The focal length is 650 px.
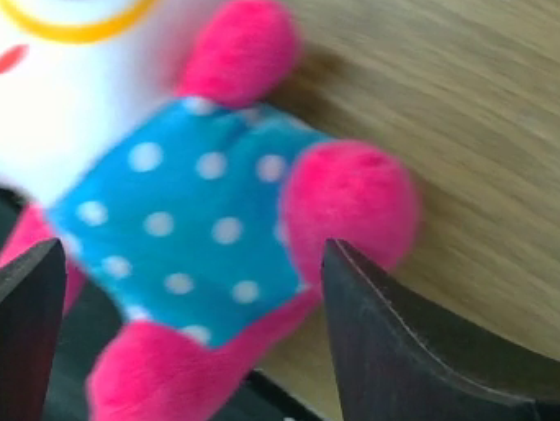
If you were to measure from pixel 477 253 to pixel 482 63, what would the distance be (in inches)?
2.36

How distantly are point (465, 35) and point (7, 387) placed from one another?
16.5 cm

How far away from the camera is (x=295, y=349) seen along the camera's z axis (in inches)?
9.38

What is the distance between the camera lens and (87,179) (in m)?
0.172

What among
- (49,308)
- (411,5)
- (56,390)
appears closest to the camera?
(49,308)

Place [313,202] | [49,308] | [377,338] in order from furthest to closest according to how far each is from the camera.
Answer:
[313,202]
[49,308]
[377,338]

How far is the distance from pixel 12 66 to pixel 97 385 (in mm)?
93

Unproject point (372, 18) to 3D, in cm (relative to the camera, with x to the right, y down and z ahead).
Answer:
(3.0, -6.2, 21.0)

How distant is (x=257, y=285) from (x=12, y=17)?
3.94 inches

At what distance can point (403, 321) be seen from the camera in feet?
0.323

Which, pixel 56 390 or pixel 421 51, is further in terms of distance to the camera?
pixel 56 390

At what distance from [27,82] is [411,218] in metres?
0.108

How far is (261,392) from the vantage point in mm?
247

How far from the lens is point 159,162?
172 millimetres

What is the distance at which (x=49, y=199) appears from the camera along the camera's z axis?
181mm

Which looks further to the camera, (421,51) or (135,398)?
(421,51)

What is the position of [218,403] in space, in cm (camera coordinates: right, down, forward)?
(-1.9, 5.7, 19.3)

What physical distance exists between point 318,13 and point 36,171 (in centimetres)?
10.5

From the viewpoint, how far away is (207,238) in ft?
0.583

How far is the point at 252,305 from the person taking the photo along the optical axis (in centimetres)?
18.6

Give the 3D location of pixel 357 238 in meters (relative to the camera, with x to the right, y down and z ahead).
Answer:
(0.019, 0.007, 0.165)

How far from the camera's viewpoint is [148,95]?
6.82 inches
